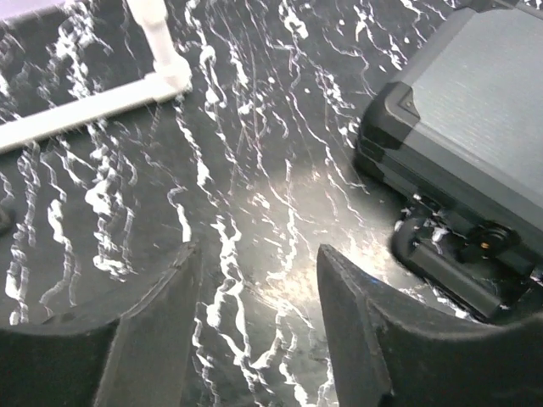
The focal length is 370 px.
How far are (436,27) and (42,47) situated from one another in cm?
55.5

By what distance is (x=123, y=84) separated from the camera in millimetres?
487

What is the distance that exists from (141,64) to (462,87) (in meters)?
0.397

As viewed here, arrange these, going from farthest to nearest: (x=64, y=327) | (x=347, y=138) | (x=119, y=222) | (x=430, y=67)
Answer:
(x=347, y=138) → (x=119, y=222) → (x=430, y=67) → (x=64, y=327)

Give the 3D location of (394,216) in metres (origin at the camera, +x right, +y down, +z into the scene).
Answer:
(0.133, 0.014, 0.399)

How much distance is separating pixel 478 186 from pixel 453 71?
115 mm

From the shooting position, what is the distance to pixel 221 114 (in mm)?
460

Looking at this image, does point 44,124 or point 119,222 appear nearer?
point 119,222

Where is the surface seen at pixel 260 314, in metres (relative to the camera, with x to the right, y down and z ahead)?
(-0.011, 0.111, 0.366)

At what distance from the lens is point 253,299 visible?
372 mm

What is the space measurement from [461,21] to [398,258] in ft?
0.801

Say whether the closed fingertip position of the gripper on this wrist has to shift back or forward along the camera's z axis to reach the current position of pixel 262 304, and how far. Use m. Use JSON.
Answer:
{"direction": "forward", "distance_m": 0.221}

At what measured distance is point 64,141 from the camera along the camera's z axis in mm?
457

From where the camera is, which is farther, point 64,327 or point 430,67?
point 430,67

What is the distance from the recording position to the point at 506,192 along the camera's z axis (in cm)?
29.9

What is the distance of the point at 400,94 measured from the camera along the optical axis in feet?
1.107

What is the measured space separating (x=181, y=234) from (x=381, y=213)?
22.0 centimetres

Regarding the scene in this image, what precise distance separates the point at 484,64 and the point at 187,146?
324mm

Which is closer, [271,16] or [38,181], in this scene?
[38,181]

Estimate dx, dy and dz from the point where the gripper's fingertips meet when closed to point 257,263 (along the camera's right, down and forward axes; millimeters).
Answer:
(-9, 44, 237)

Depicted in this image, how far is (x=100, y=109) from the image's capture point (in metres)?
0.450

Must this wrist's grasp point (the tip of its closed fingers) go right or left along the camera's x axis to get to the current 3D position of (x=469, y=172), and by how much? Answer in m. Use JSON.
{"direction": "right", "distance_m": 0.172}

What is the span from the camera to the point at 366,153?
381mm

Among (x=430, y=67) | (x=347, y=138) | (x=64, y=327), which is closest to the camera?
(x=64, y=327)

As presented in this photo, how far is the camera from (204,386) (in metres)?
0.343

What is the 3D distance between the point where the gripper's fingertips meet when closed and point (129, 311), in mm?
76

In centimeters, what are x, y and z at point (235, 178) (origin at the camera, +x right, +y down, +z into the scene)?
(-4.2, -2.9, 42.5)
